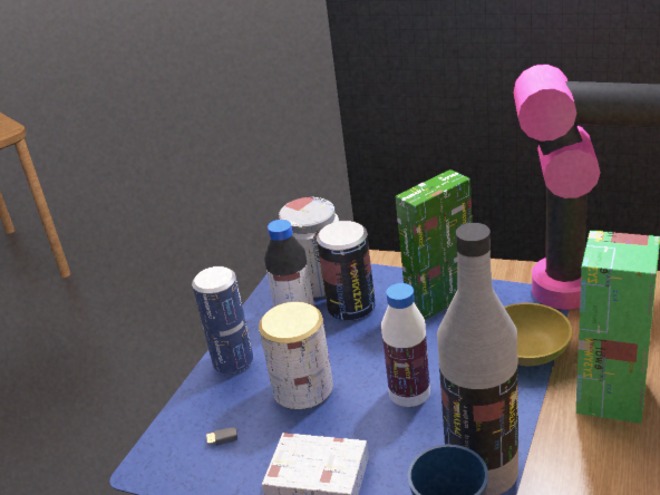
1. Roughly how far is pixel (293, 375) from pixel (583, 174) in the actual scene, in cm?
41.5 centimetres
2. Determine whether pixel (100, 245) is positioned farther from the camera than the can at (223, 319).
yes
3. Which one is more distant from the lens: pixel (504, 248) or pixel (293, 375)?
pixel (504, 248)
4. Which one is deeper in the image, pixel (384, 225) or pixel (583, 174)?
pixel (384, 225)
